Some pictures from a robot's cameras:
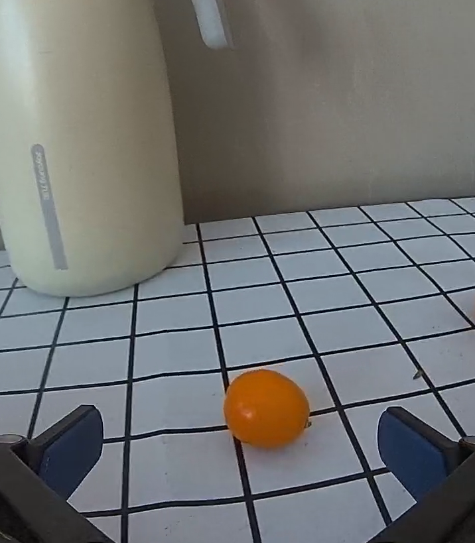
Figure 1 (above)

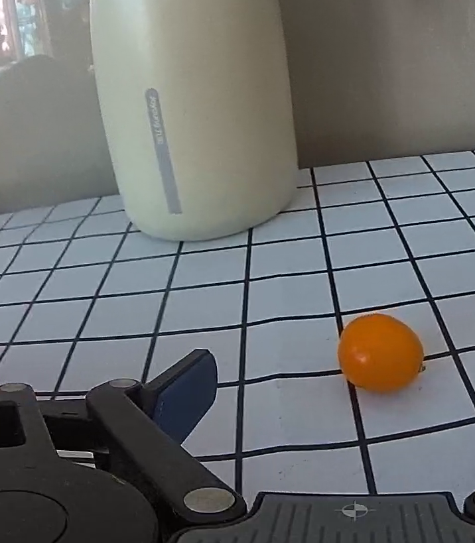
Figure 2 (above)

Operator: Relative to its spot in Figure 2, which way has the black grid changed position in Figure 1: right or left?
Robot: Left.
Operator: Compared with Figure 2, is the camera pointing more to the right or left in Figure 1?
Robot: Right.
